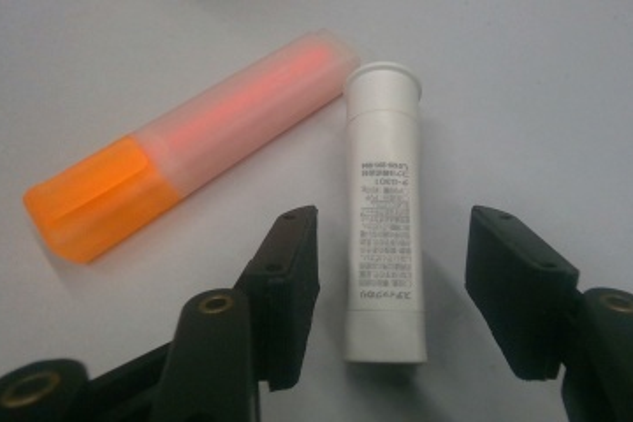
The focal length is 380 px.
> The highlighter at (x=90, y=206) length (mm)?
116 mm
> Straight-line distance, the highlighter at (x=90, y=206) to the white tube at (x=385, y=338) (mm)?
90 mm
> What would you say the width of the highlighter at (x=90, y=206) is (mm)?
25 mm
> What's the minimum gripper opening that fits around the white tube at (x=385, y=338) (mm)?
18 mm
